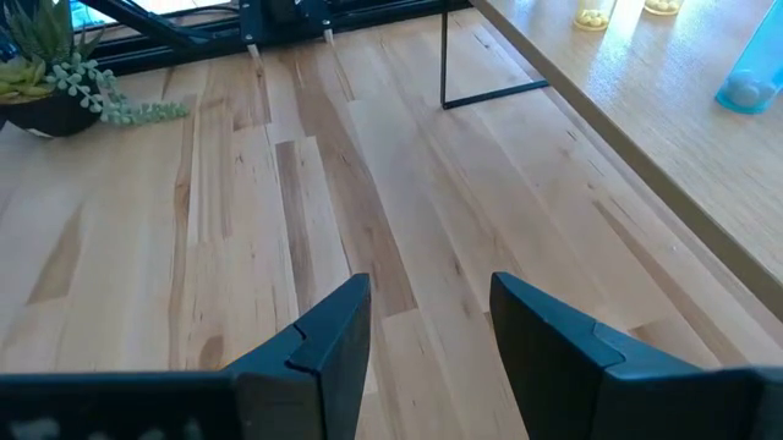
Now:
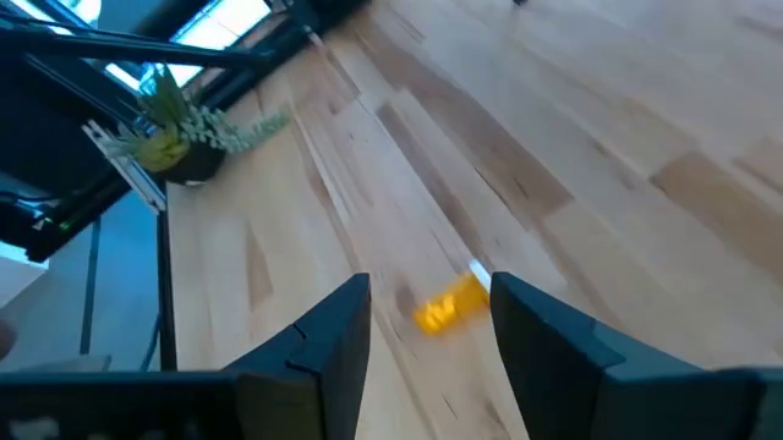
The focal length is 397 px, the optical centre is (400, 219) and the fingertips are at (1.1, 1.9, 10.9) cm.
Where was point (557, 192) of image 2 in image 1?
[404, 294]
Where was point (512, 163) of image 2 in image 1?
[376, 248]
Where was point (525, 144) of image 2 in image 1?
[396, 236]
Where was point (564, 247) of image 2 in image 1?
[389, 353]
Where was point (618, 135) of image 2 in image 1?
[476, 260]
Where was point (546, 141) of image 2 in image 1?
[415, 241]
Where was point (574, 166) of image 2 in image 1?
[429, 276]
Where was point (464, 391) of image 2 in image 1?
out of view
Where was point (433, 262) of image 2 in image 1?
[260, 320]
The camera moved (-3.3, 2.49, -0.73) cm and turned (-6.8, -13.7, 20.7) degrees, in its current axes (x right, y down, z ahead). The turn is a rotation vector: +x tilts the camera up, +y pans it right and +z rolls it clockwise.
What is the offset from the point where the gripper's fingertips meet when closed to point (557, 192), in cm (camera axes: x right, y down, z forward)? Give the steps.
Same point in image 1: (404, 294)
Lens distortion: small
With the camera's turn undone = (404, 294) rotated by (6.8, 13.7, -20.7) degrees = (517, 225)
Disparity in x = 517 − 557 = -40 px
Pixels from centre = 517 − 400 = 117 px
Depth = (focal length × move right − pixels from centre × move ahead) ÷ disparity = (397 × (-3.3) − 117 × (-0.73)) ÷ (-40) = (-1310.1 − (-85.41)) ÷ (-40) = -1224.69 ÷ (-40) = 30.6 cm
Right of the camera = (x − centre x) × depth ÷ focal length = (557 − 400) × 30.6 ÷ 397 = 12.1 cm
Down from the camera = (y − centre y) × depth ÷ focal length = (192 − 219) × 30.6 ÷ 397 = -2.1 cm
Offset = (right, down, depth) − fingertips = (12.1, -2.1, 30.6) − (1.1, 1.9, 10.9) = (11.0, -4.0, 19.7) cm
Would the fingertips close on that exact spot? no
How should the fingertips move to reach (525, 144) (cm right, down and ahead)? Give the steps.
Same point in image 1: (396, 236)
Lens distortion: small
With the camera's turn undone = (396, 236) rotated by (6.8, 13.7, -20.7) degrees = (489, 172)
Disparity in x = 489 − 525 = -36 px
Pixels from centre = 489 − 400 = 89 px
Depth = (focal length × move right − pixels from centre × move ahead) ÷ disparity = (397 × (-3.3) − 89 × (-0.73)) ÷ (-36) = (-1310.1 − (-64.97)) ÷ (-36) = -1245.13 ÷ (-36) = 34.6 cm
Right of the camera = (x − centre x) × depth ÷ focal length = (525 − 400) × 34.6 ÷ 397 = 10.9 cm
Down from the camera = (y − centre y) × depth ÷ focal length = (144 − 219) × 34.6 ÷ 397 = -6.5 cm
Offset = (right, down, depth) − fingertips = (10.9, -6.5, 34.6) − (1.1, 1.9, 10.9) = (9.8, -8.4, 23.7) cm
Would the fingertips close on that exact spot? no
